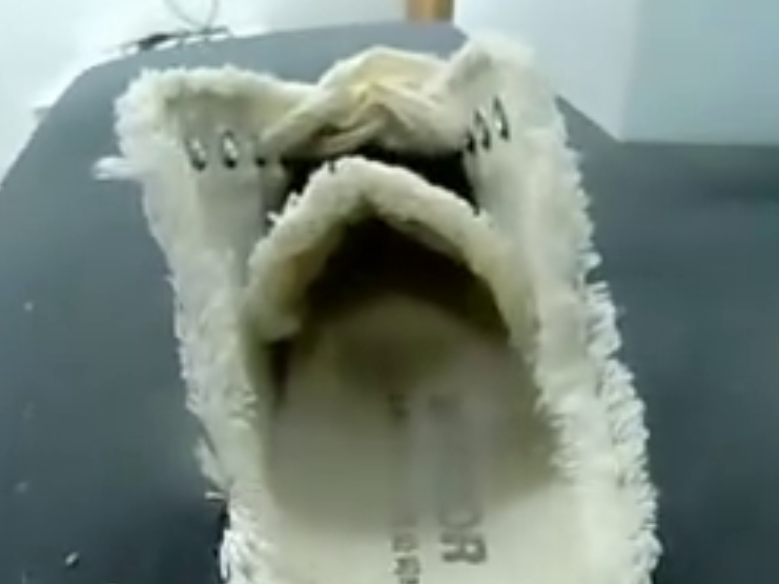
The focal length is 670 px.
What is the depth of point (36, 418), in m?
0.18
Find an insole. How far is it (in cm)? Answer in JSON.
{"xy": [427, 531], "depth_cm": 12.2}
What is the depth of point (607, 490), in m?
0.10
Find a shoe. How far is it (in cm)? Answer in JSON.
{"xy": [411, 396], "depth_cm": 14.0}
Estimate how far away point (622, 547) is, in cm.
9.3
